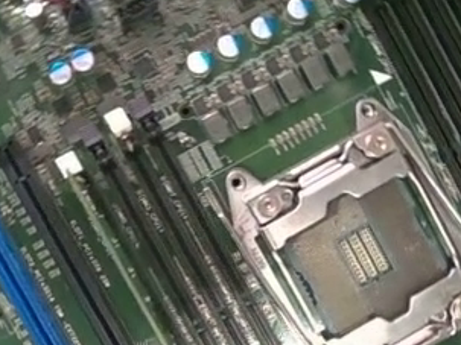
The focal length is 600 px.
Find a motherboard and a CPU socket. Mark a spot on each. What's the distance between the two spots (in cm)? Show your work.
Motherboard: at (265, 148), depth ~ 22.5 cm
CPU socket: at (356, 239), depth ~ 22.5 cm
Difference across the image ~ 4.8 cm
Depth difference = 22.5 - 22.5 = 0.0 cm
Straight-line distance = sqrt(difference across the image**2 + depth difference**2) = sqrt(4.8**2 + 0.0**2) = 4.8 cm
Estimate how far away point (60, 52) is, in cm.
22.1
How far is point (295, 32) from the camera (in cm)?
22.5
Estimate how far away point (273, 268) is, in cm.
22.5
